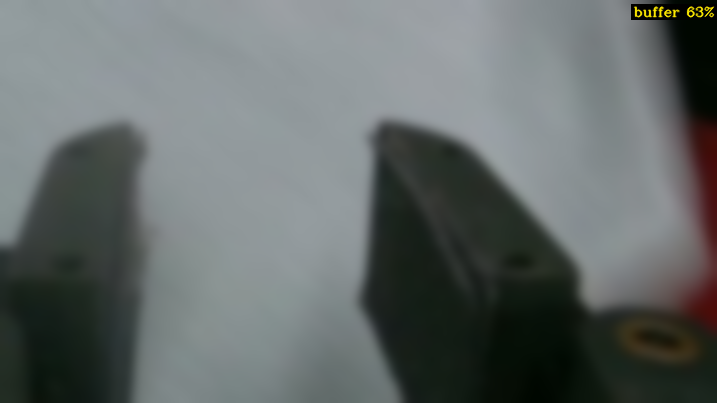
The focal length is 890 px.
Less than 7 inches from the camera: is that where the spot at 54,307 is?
yes
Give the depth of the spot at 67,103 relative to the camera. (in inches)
around 6.8 inches
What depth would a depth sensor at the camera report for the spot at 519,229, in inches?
around 3.4 inches
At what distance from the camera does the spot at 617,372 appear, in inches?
around 2.9 inches
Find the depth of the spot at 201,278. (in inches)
around 6.6 inches
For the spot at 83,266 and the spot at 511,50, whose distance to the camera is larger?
the spot at 511,50
